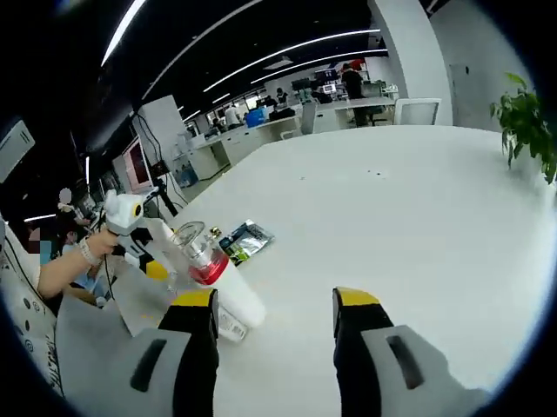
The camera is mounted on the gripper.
distance camera point 240,92
Give it in centimeters. Just the number.
490.1
Camera-to-point 266,288 range? Give it in centimeters. Just the number.
26.9
Point 248,221 — depth? Give it in centimeters. Just the number.
44.9
